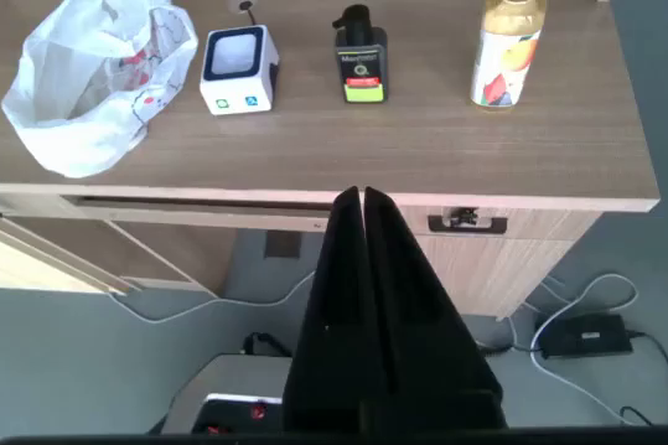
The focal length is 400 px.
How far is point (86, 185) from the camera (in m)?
0.60
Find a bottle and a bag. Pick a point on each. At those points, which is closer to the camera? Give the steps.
Bottle: at (513, 20), depth: about 41.3 cm
Bag: at (108, 51), depth: about 69.4 cm
Comparison: 41.3 < 69.4
Closer: bottle
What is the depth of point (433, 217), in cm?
55.9
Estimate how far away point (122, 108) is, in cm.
56.7
